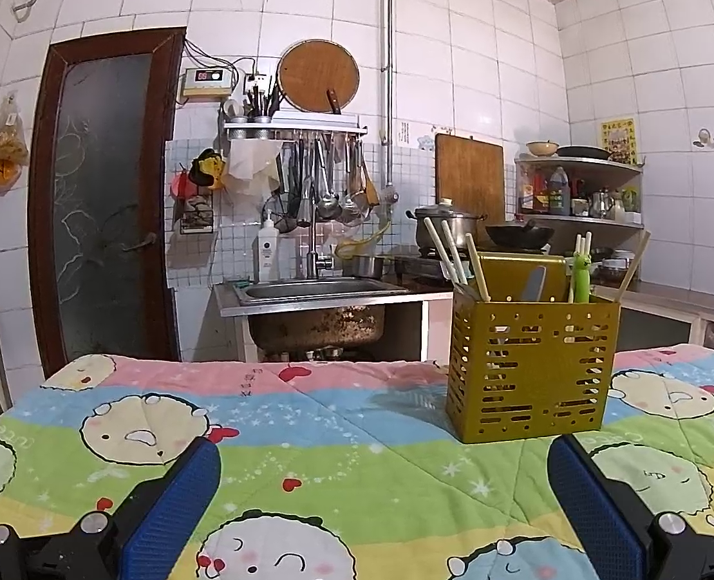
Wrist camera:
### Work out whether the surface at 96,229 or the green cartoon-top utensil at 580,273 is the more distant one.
surface at 96,229

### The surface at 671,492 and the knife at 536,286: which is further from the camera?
knife at 536,286

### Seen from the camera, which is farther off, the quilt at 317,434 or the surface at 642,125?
surface at 642,125

